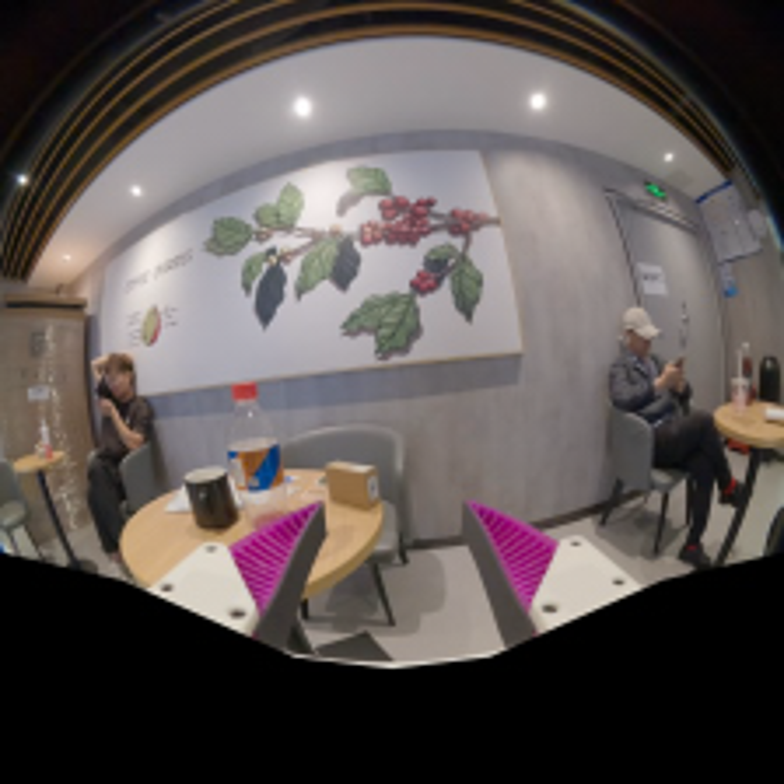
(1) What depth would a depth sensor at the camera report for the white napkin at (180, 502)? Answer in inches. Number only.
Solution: 20.9
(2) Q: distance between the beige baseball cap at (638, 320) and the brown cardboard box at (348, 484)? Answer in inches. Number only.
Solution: 68.8
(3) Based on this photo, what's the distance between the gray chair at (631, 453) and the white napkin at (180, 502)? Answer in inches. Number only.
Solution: 69.3
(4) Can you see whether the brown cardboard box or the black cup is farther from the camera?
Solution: brown cardboard box
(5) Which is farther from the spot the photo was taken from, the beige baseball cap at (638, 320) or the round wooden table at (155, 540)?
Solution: beige baseball cap
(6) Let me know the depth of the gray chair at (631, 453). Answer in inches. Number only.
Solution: 44.5
